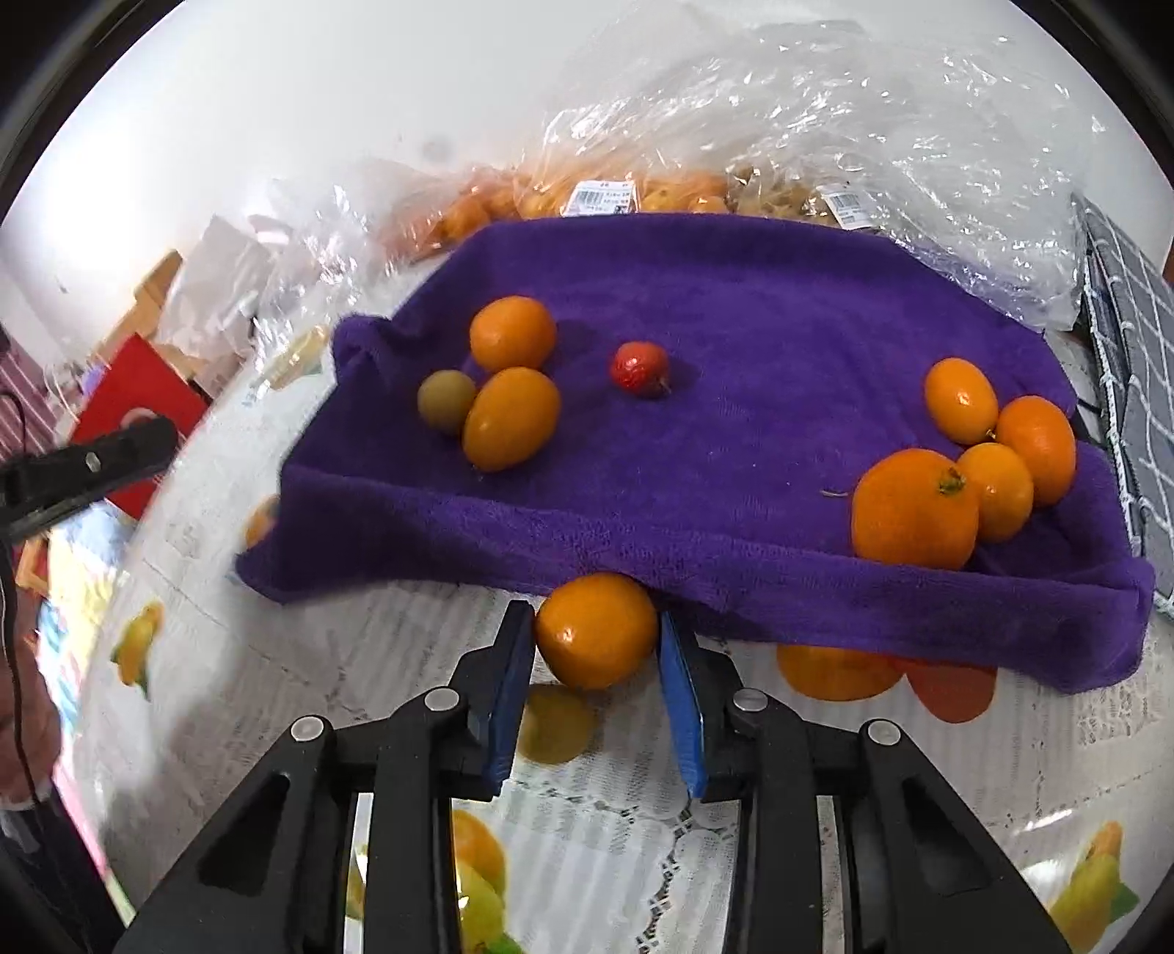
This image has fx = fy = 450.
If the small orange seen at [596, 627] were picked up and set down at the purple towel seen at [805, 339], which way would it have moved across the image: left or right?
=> Right
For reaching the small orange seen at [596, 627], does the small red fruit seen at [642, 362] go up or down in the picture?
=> Down
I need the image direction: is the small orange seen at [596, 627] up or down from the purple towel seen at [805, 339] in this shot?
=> Down
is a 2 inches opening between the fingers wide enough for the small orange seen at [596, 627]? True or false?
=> True
